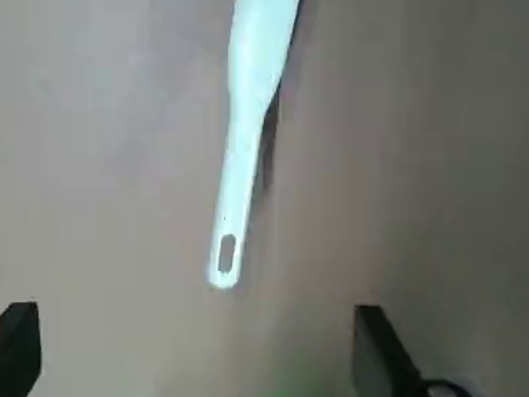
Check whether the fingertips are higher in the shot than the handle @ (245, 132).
No.
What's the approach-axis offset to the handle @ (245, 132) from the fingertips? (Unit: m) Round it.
I'd say 0.23m.
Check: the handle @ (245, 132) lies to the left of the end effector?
No.
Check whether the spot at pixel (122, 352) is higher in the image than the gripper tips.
No.
